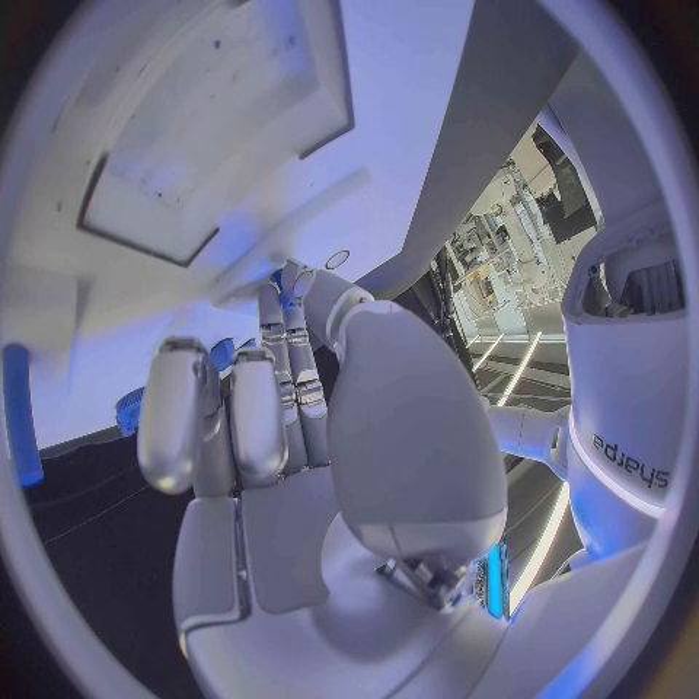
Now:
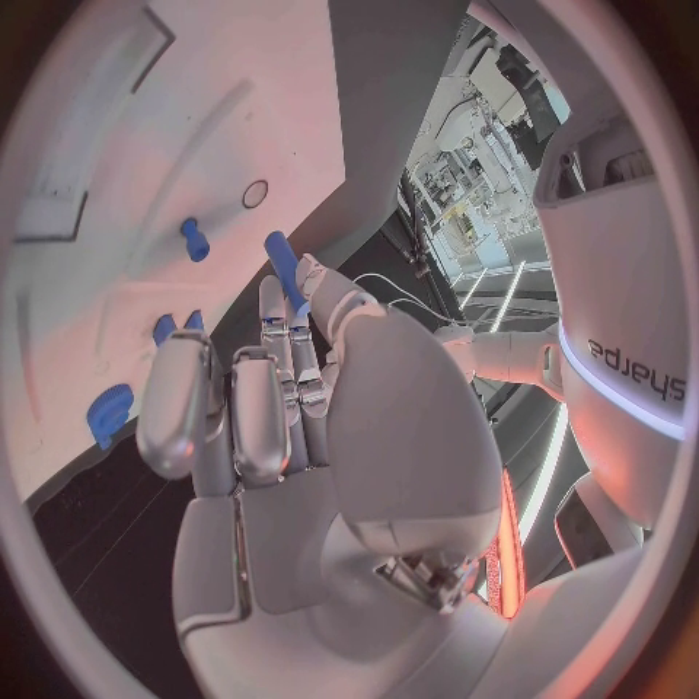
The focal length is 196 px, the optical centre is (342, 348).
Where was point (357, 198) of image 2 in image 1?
[403, 264]
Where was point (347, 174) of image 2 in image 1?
[404, 247]
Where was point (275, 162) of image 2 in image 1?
[360, 236]
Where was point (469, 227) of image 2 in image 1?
[490, 292]
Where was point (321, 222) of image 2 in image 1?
[370, 281]
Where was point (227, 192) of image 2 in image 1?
[318, 254]
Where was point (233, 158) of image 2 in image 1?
[334, 228]
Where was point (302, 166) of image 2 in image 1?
[376, 240]
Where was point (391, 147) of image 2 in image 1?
[442, 227]
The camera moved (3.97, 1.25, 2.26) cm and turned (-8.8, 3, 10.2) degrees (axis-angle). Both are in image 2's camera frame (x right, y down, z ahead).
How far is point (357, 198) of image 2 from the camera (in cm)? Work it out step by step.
In image 1: (403, 264)
Lens distortion: too large to triangulate
Estimated depth ≈ 28.3 cm
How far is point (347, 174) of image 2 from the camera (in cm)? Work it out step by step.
In image 1: (404, 247)
Lens distortion: too large to triangulate
Estimated depth ≈ 19.7 cm
